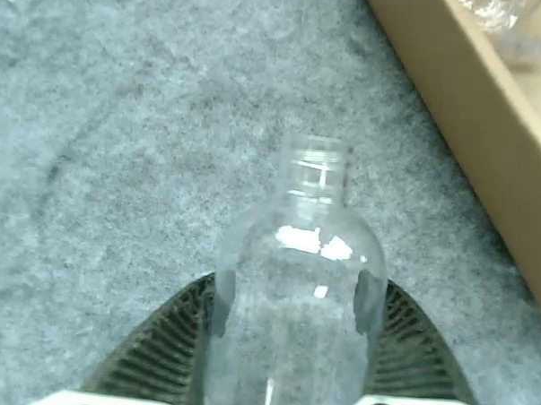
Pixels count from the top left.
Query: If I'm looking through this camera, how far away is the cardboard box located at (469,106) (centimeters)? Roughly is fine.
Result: ~13 centimeters
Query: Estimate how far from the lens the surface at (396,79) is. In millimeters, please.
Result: ~162 millimeters
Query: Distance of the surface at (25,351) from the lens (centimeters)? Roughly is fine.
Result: ~14 centimeters
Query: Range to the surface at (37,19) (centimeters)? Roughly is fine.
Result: ~17 centimeters
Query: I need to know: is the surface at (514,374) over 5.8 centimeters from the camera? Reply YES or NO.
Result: YES
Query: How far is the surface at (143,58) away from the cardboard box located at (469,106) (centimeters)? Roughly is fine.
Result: ~12 centimeters
